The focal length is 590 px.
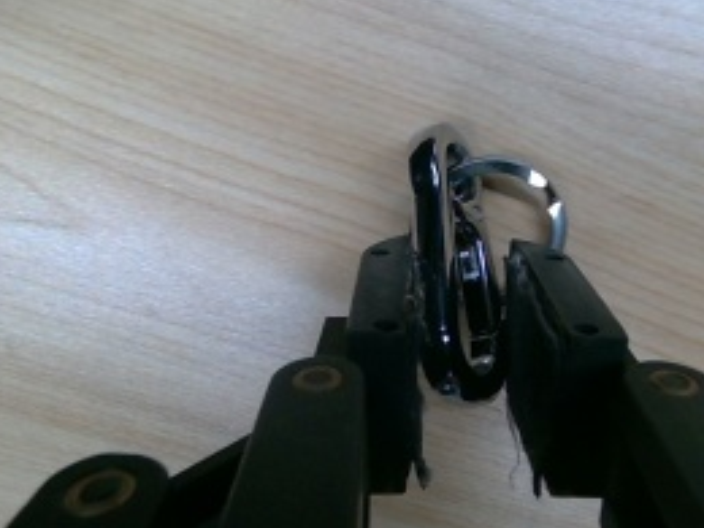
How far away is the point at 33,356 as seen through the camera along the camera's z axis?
0.12 m

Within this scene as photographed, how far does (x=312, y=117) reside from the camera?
0.11 meters

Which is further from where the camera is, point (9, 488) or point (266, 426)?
point (9, 488)

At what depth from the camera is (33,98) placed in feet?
0.37

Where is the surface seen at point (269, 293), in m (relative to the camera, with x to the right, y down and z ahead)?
(-0.016, 0.006, 0.117)

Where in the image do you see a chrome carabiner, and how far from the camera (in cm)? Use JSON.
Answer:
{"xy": [448, 269], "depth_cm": 8.9}

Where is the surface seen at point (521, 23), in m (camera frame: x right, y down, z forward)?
(0.031, -0.044, 0.106)

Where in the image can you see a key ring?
(526, 193)

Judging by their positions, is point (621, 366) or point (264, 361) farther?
point (264, 361)

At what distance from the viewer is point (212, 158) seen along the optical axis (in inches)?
4.47

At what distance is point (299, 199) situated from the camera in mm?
114

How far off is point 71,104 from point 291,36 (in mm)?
42

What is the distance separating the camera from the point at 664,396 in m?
0.07

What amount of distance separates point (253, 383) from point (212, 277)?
23 millimetres

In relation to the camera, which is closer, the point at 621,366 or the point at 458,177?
the point at 621,366

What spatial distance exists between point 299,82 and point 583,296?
6.5cm

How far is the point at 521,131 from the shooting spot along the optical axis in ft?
0.36

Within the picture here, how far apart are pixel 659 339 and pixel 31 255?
0.12 meters

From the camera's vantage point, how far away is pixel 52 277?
11.9 centimetres
